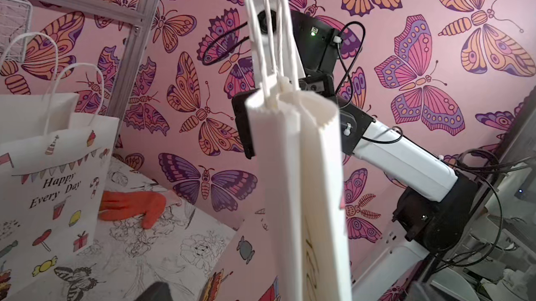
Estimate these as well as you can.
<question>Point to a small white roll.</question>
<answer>I can't answer that: there isn't a small white roll in the photo.</answer>
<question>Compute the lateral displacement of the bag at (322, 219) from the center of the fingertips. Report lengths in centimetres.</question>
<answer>right by 0.6 cm</answer>
